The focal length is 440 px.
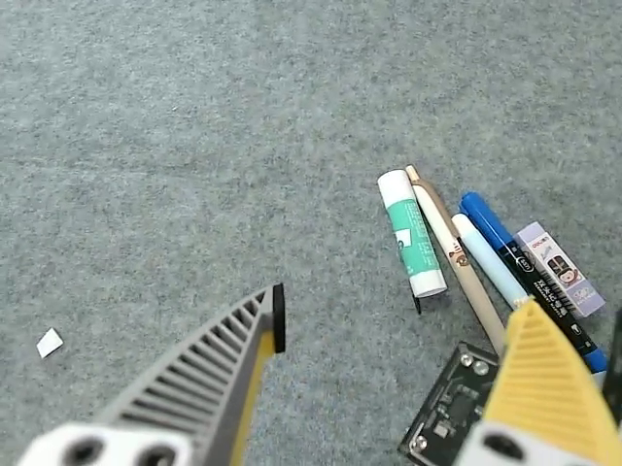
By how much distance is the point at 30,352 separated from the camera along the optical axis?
0.913 ft

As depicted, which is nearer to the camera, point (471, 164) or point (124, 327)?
point (124, 327)

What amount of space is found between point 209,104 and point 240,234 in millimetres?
108

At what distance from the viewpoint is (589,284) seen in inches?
10.37

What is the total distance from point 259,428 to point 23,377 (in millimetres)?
150

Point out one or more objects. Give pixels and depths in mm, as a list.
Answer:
- white-and-green glue stick (415, 245): 275 mm
- dark blue pen (509, 253): 277 mm
- small white scrap (49, 343): 279 mm
- light blue pen (486, 261): 275 mm
- beige pen (448, 243): 282 mm
- eraser (556, 268): 268 mm

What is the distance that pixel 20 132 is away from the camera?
0.333 metres

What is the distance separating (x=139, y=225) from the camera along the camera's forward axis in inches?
11.95

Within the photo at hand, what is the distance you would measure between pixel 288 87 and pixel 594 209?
229 mm

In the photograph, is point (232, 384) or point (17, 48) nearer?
point (232, 384)

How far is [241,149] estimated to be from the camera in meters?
0.320

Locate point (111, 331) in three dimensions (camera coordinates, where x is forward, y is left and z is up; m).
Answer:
(0.280, 0.120, -0.065)

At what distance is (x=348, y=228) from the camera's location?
0.972 feet

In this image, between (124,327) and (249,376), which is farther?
(124,327)

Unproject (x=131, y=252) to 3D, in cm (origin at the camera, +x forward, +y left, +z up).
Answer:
(29.7, 11.3, -1.6)

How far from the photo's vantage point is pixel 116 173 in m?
0.318

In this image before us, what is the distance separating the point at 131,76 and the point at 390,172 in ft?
0.704

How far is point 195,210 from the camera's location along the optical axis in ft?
1.002
